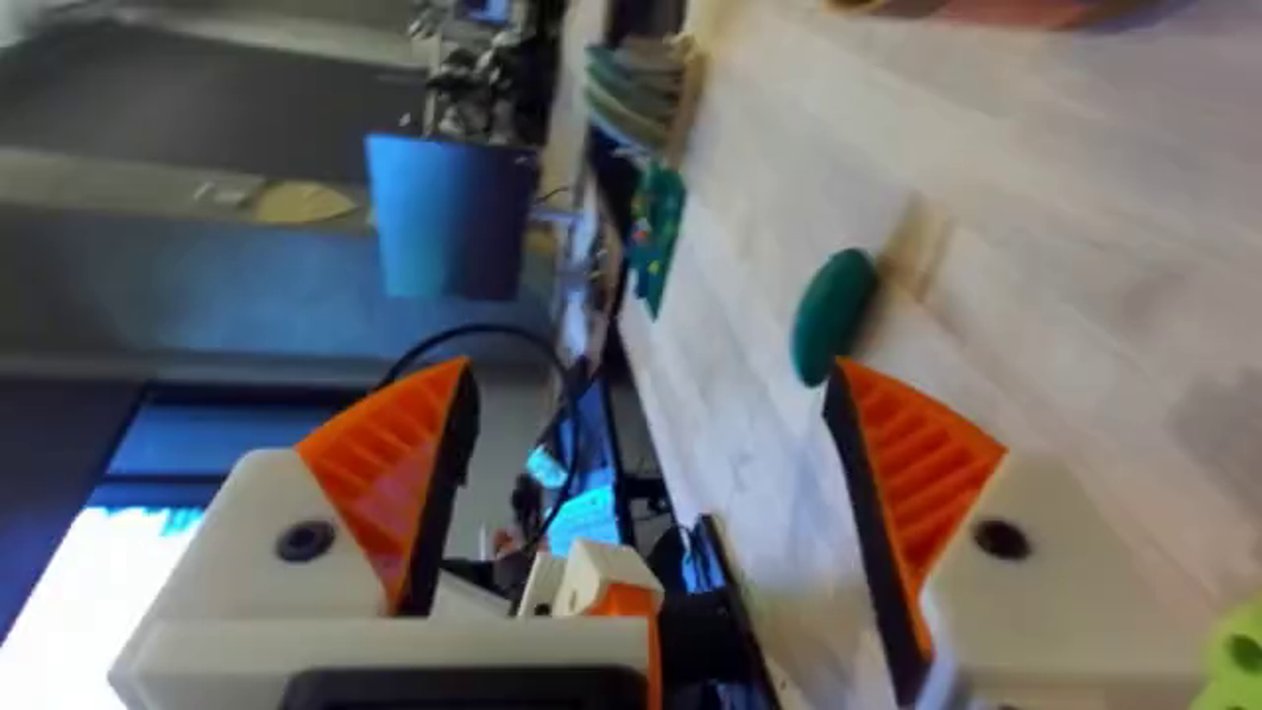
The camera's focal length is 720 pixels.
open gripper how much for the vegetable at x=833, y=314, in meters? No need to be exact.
Somewhere near 0.04 m.
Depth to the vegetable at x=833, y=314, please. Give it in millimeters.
I'd say 409 mm.
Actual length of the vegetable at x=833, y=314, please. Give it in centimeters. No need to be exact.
It measures roughly 8 cm.
